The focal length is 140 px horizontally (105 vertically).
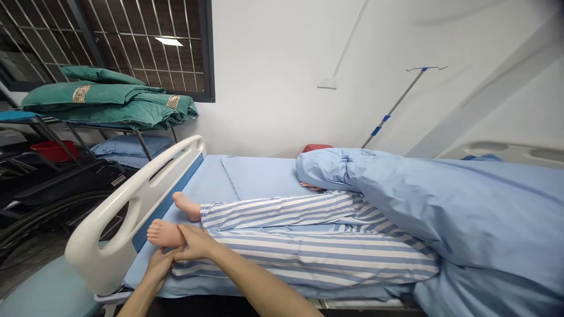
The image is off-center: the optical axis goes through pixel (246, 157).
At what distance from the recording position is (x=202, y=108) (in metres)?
1.32

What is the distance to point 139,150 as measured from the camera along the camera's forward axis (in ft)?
3.96

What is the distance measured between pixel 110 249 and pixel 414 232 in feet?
2.77

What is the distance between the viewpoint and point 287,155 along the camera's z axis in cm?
156.7

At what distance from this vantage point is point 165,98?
0.96m

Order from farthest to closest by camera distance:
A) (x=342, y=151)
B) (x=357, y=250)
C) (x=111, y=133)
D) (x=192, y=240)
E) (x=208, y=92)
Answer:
(x=111, y=133) → (x=208, y=92) → (x=342, y=151) → (x=357, y=250) → (x=192, y=240)

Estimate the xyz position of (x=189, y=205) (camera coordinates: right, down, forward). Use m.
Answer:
(-0.213, 0.237, 0.510)

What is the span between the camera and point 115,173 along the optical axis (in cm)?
138.4

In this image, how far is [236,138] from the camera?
1441mm

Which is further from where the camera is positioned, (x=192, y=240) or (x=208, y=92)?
(x=208, y=92)

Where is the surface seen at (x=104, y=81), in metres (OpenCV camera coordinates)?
(-0.928, -0.663, 0.891)

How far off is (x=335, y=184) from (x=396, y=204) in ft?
0.77

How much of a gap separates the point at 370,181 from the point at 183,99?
4.289 feet

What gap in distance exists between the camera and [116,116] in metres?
0.83

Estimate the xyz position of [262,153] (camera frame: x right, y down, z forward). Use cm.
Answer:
(17.4, -6.7, 154.4)

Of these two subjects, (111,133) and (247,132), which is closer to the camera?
(247,132)

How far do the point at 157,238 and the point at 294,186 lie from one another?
672 millimetres

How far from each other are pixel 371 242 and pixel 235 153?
1315mm

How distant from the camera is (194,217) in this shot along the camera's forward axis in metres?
0.53

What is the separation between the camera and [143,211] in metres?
0.45

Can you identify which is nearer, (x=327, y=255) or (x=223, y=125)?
(x=327, y=255)

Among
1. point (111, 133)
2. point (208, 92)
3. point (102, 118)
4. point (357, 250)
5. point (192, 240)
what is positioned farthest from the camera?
point (111, 133)

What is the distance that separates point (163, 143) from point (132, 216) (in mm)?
1142
